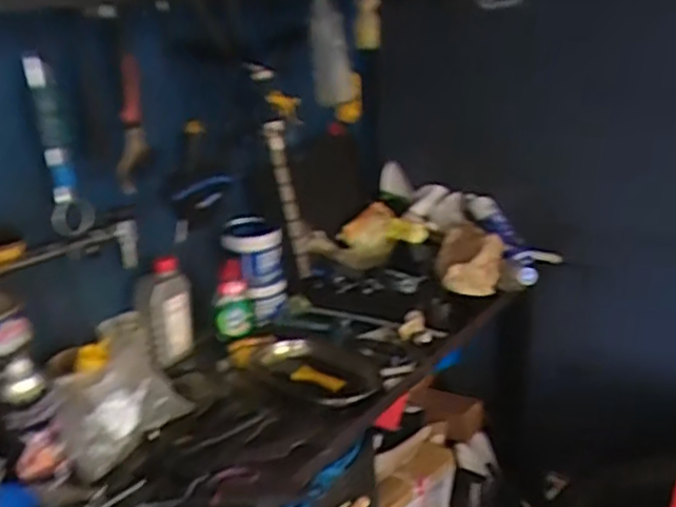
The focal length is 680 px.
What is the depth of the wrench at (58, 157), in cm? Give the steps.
Edge pixels: (38, 55), (71, 237)
Physical size across the view ~ 26.0 cm
Size in pixels = sqrt((71 - 38)**2 + (237 - 55)**2) = 185 px
Distance from the camera = focal length * physical size / size in pixels = 680 * 26.0 / 185 = 95.6 cm
